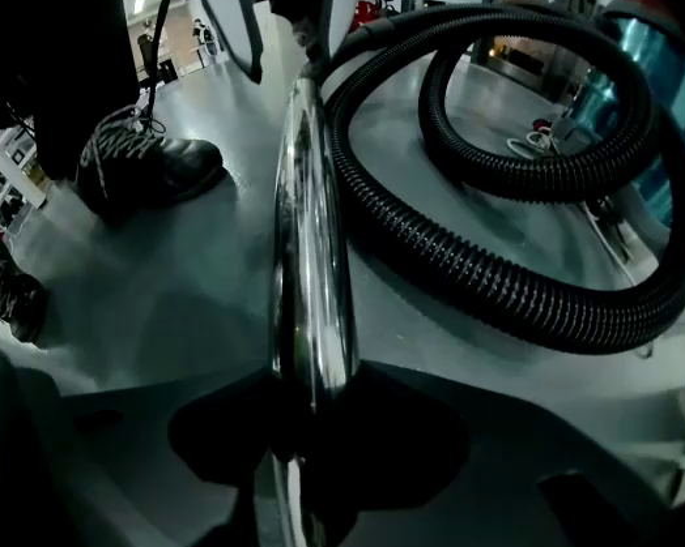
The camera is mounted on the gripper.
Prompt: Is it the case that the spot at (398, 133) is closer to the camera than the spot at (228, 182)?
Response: no

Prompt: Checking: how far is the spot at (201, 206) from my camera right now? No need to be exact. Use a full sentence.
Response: Along the camera's viewing axis, the spot at (201, 206) is 177 mm out.

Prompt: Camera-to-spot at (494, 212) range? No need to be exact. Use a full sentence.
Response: Relative to the camera, the spot at (494, 212) sits at a depth of 187 mm.

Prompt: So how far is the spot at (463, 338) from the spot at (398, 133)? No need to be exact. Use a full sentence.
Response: A straight line from the spot at (463, 338) to the spot at (398, 133) would be 271 mm long.

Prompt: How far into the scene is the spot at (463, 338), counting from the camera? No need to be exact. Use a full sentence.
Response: The camera is separated from the spot at (463, 338) by 135 mm.

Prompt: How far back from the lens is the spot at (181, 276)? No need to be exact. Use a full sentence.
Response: The distance between the lens and the spot at (181, 276) is 145 mm.

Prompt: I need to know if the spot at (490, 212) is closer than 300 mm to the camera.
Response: yes

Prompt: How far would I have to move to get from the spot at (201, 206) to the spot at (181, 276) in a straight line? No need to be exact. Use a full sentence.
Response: Taking depth into account, the spot at (201, 206) and the spot at (181, 276) are 83 mm apart.

